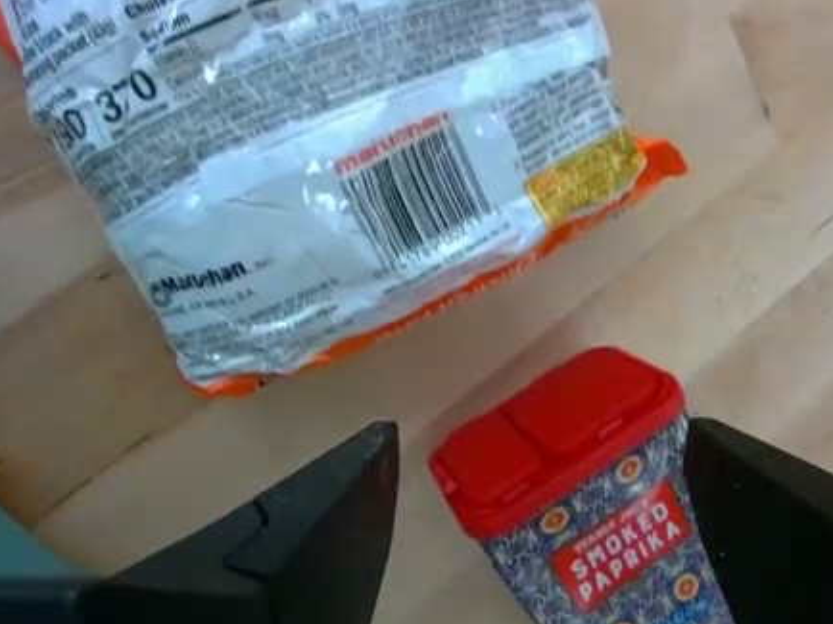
[request] Which way is the orange-and-silver noodle packet, left or right of the gripper jaws?
[reply] Left
[request] Tell me the sideways offset of the red lid relative to the end effector.
[reply] Right by 0.7 cm
[request] How far does the camera sit from the orange-and-silver noodle packet?
[reply] 12.3 cm
[request] The red lid: how far in front of the fingers, along the direction the hand points?
[reply] 4.1 cm
